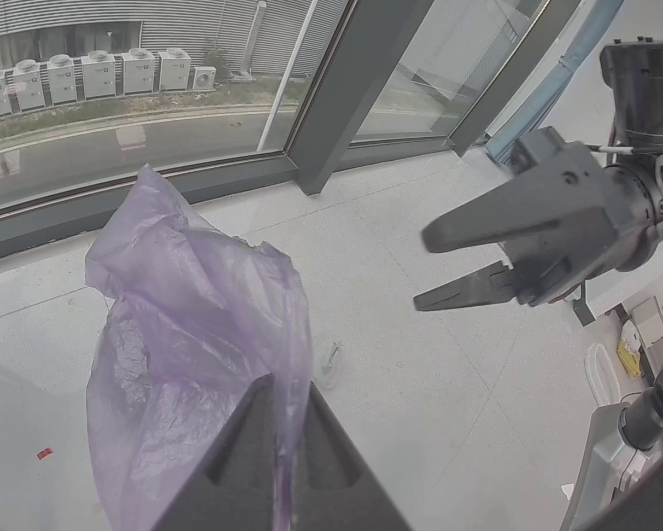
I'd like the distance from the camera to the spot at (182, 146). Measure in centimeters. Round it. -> 58
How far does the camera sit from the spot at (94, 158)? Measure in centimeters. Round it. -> 43
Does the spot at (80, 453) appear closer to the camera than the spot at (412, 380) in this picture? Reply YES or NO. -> YES.
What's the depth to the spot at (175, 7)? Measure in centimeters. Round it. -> 31
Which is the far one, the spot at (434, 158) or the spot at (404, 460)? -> spot at (434, 158)
